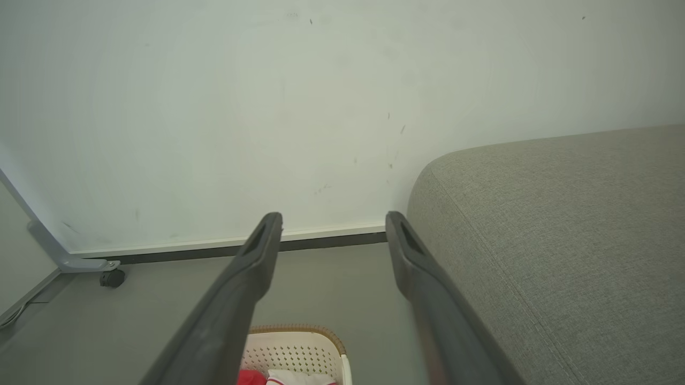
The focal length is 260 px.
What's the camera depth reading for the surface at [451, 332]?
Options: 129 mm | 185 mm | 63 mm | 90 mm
63 mm
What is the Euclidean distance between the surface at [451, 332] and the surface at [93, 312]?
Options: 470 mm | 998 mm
998 mm
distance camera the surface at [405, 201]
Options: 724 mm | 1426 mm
724 mm
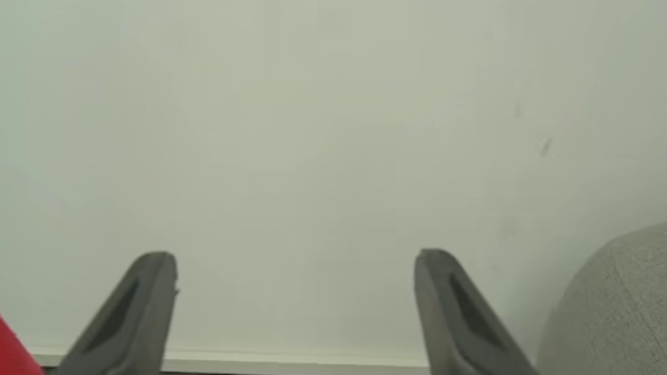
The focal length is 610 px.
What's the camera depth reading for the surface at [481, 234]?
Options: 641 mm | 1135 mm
641 mm
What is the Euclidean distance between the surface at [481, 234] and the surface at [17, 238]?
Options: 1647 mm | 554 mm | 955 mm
554 mm
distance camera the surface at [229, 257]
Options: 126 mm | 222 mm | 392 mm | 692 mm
692 mm
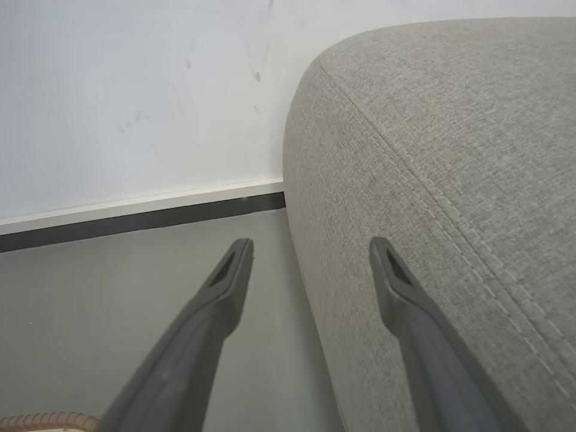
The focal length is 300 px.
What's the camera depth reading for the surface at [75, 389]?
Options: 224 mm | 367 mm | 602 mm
367 mm
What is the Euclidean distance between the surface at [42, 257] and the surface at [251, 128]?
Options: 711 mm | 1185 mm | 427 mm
427 mm
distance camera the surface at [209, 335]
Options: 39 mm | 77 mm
77 mm
